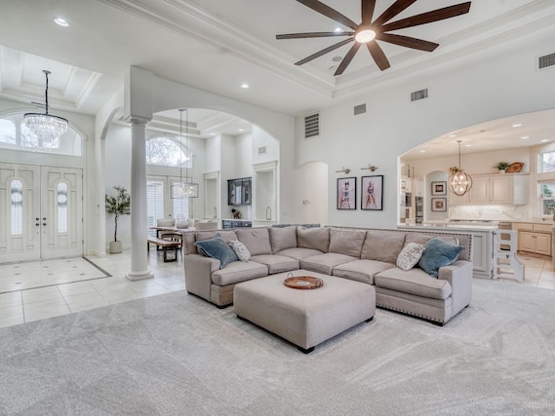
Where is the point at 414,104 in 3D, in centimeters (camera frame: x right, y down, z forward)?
(261, -198, 552)

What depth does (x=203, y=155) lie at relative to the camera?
10.6 m

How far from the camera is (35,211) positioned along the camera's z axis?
23.3 feet

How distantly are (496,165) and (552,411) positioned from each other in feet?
27.3

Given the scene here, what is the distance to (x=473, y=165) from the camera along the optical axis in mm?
8771

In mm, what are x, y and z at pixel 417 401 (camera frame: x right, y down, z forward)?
(954, 1316, 1959)

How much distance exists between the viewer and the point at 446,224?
660 centimetres

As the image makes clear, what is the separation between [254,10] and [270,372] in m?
4.16

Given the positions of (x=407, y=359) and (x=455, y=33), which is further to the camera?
(x=455, y=33)

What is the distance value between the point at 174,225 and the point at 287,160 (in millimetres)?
4038

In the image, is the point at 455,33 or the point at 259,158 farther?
the point at 259,158

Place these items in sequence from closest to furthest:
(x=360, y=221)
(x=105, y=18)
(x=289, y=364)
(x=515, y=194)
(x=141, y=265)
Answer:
(x=289, y=364), (x=105, y=18), (x=141, y=265), (x=360, y=221), (x=515, y=194)

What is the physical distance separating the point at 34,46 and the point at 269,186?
599 centimetres

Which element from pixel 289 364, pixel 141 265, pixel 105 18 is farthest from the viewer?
pixel 141 265

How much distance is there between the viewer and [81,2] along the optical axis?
3.33m

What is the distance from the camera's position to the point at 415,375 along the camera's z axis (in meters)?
2.27

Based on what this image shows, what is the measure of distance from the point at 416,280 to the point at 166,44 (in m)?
4.63

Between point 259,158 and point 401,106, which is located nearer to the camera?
point 401,106

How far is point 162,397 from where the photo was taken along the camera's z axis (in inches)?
80.1

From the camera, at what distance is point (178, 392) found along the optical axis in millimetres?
2089

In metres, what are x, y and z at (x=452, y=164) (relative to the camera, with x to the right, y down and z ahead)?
(5.56, -1.40, 9.17)

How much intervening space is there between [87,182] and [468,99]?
29.1 ft

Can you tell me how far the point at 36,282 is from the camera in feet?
16.9
